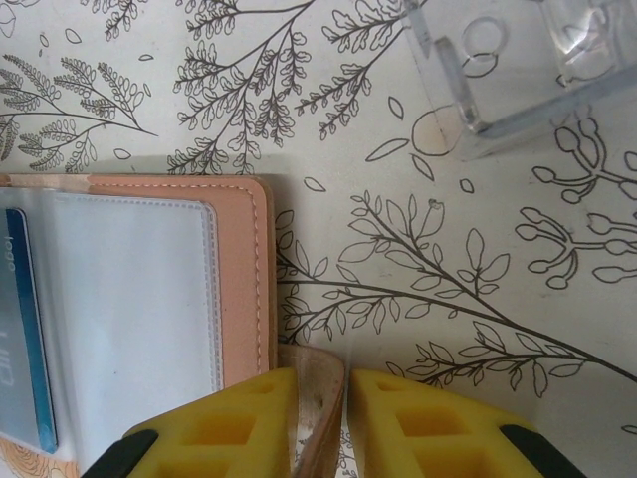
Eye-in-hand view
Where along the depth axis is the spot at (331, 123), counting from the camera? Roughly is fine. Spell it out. eighty-three millimetres
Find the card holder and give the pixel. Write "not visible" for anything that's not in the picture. (244, 279)
